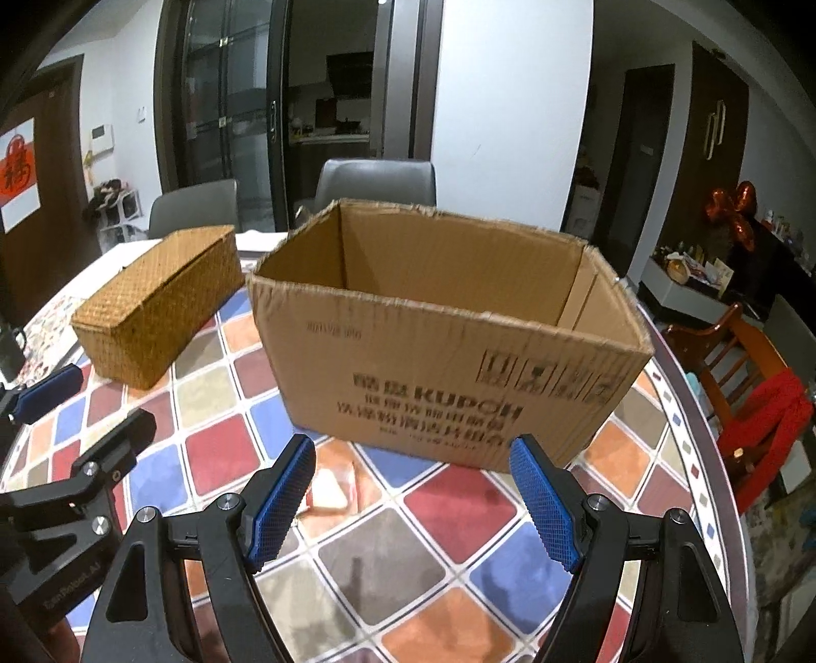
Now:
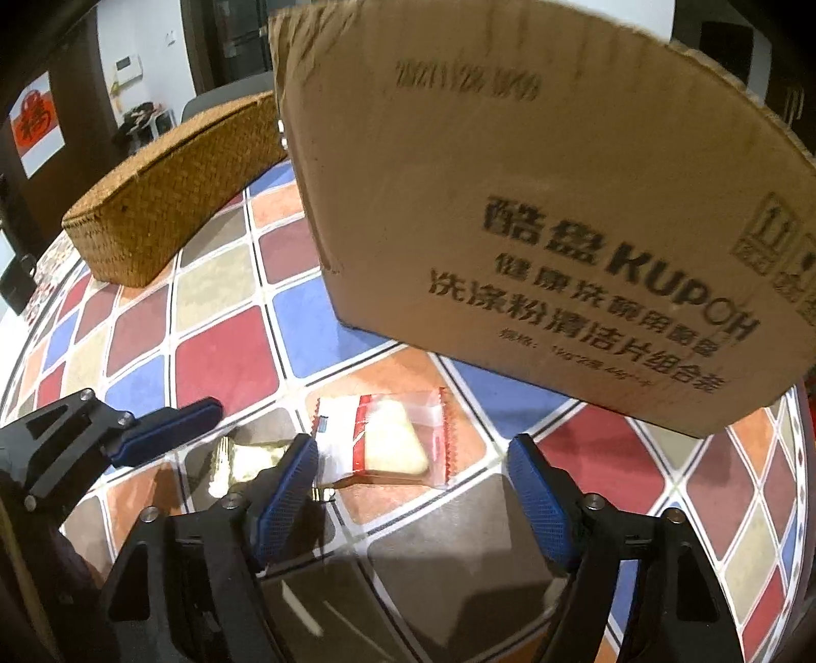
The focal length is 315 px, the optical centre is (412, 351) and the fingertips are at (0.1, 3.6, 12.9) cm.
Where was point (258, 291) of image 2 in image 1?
[239, 403]
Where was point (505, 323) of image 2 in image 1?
[379, 424]
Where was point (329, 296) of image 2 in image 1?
[286, 411]
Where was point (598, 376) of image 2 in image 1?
[442, 447]
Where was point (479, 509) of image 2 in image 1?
[380, 527]
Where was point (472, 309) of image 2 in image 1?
[361, 419]
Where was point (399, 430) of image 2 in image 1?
[331, 485]
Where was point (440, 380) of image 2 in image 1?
[354, 457]
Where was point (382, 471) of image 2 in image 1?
[323, 507]
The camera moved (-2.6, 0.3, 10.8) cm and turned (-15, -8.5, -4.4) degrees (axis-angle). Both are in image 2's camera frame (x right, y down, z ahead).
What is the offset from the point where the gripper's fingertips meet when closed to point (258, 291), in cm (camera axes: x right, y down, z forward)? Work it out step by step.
In image 1: (239, 403)
Lens distortion: too large to triangulate
Depth by eye ≈ 18.2 cm
Right of the camera ≈ -9.8 cm
Down from the camera ≈ -3.8 cm
Offset = (right, down, depth) - fingertips = (-9.8, -3.8, 18.2) - (0.1, 3.6, 12.9) = (-9.9, -7.4, 5.3) cm
Between the fingers? no
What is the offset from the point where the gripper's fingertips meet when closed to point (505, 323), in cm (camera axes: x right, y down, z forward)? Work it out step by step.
In image 1: (379, 424)
Lens distortion: small
Without the rotation = (379, 424) rotated by (15, 8.5, 4.4) degrees = (424, 339)
Shift in x = 424 - 505 = -81 px
Pixels from centre = 424 - 412 = 12 px
Depth = (focal length × move right - pixels from centre × move ahead) / shift = (315 × (-2.6) - 12 × 10.8) / (-81) = (-819 - 129.6) / (-81) = -948.6 / (-81) = 11.7 cm
Right of the camera ≈ 3.6 cm
Down from the camera ≈ -1.1 cm
Offset = (right, down, depth) - fingertips = (3.6, -1.1, 11.7) - (0.1, 3.6, 12.9) = (3.5, -4.7, -1.2) cm
Between the fingers? no
